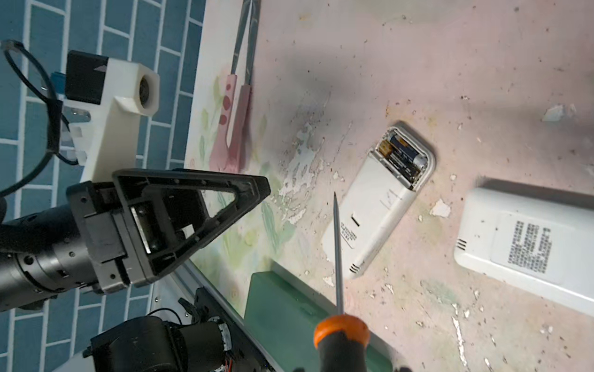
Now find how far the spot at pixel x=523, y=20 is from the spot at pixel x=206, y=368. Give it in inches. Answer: Approximately 18.7 inches.
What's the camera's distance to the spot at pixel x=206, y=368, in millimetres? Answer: Approximately 422 millimetres.
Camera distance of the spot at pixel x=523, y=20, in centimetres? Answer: Approximately 19.7 centimetres.
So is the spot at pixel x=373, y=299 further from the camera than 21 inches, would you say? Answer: No.
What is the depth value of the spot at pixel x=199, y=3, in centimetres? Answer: Approximately 64.9 centimetres.
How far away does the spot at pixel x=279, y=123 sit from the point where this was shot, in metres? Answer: Approximately 0.409 metres.
